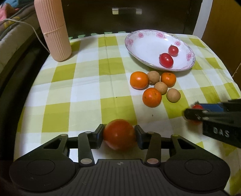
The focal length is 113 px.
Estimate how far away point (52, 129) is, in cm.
15.8
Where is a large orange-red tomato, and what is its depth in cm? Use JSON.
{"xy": [119, 133], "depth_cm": 11.9}
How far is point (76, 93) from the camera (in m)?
0.197
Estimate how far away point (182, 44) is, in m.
0.251
